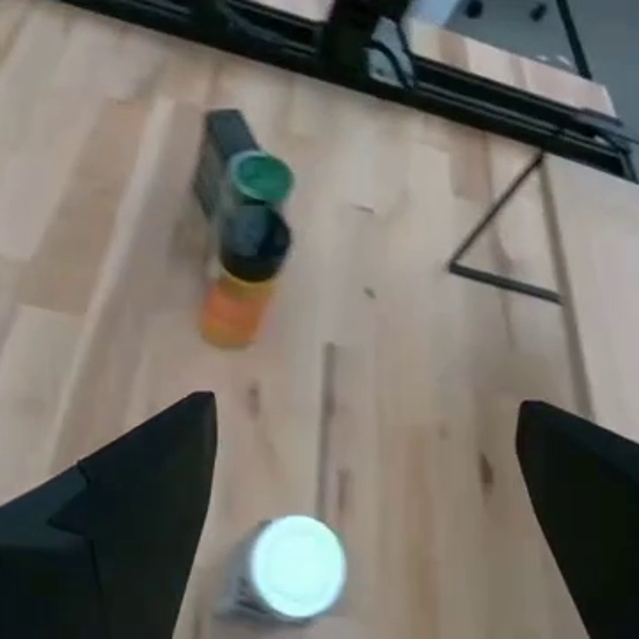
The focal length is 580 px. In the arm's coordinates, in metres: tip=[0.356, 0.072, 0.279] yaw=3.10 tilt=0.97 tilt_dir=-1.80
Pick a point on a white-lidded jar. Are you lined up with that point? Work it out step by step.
White-lidded jar: at (288, 565)
Going straight down, the gripper lands at: (205, 613)
Gap right in the picture ≈ 0.026 m
Gap up in the picture ≈ 0.009 m
Picture right, in the arm's axes = (cos(yaw), sin(yaw)) = (cos(3.10), sin(3.10)) = (-0.999, 0.042)
Picture up, in the arm's axes = (-sin(yaw), cos(yaw)) = (-0.042, -0.999)
Move = gap right × picture right + gap up × picture up = 0.026 × (-0.999, 0.042) + 0.009 × (-0.042, -0.999) = (-0.026, -0.008) m
Goal = tip + move = (0.356, 0.072) + (-0.026, -0.008) = (0.330, 0.064) m
Length of the move = √((-0.026)² + (-0.008)²) = 0.027 m
Lined up (within 0.02 m)? 0.027 ≥ 0.02, so no
